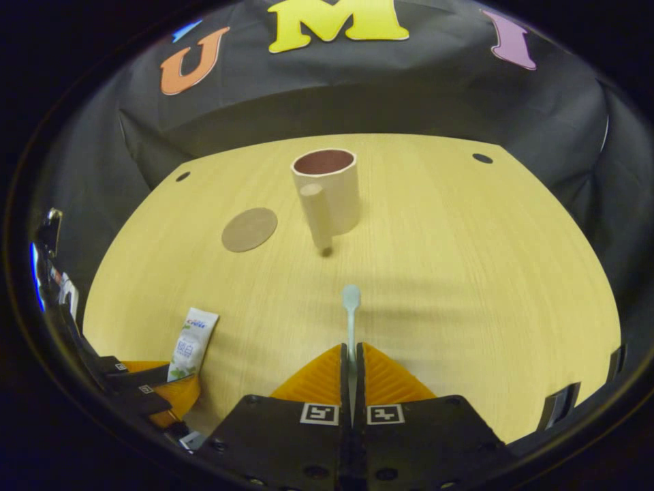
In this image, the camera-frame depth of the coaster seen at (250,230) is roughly 0.325 m.
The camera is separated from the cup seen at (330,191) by 0.239 m.
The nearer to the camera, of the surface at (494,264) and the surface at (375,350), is the surface at (375,350).
